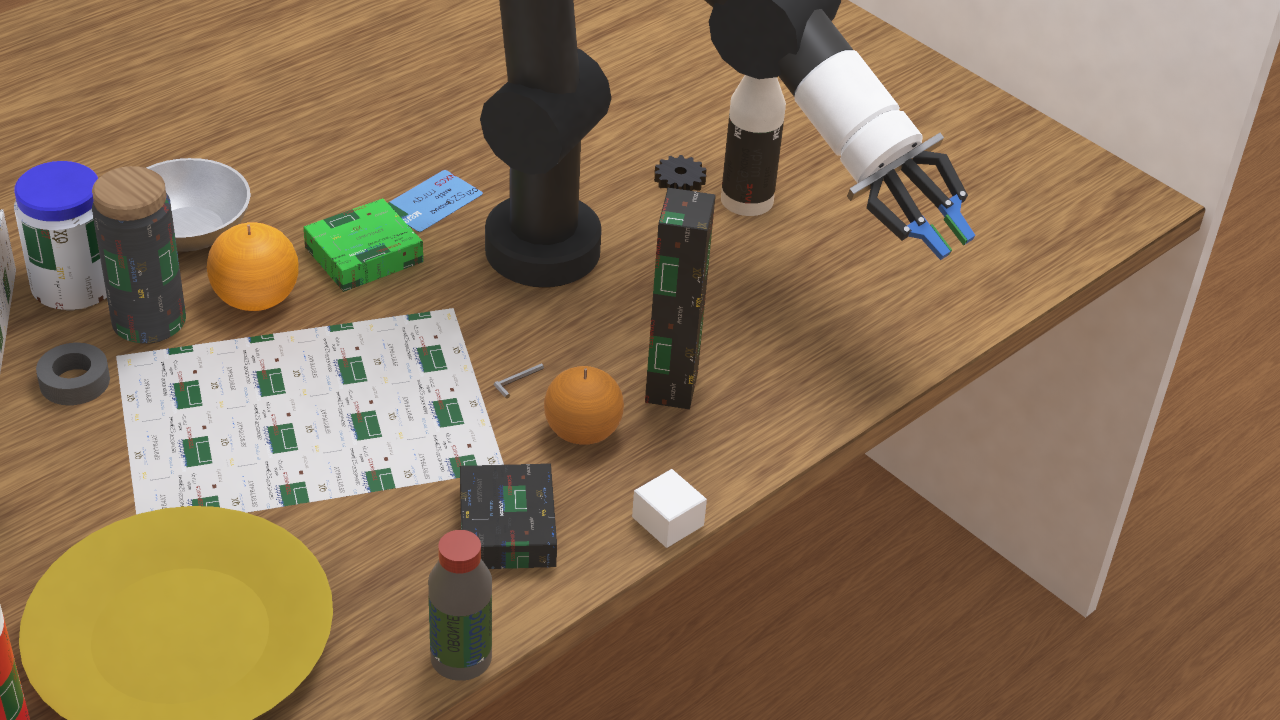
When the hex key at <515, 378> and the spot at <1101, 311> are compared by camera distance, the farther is the spot at <1101, 311>.
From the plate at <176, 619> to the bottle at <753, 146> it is 0.70 meters.
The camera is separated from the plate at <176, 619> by 1.46 meters.
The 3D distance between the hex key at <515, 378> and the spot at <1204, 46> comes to 0.73 meters.
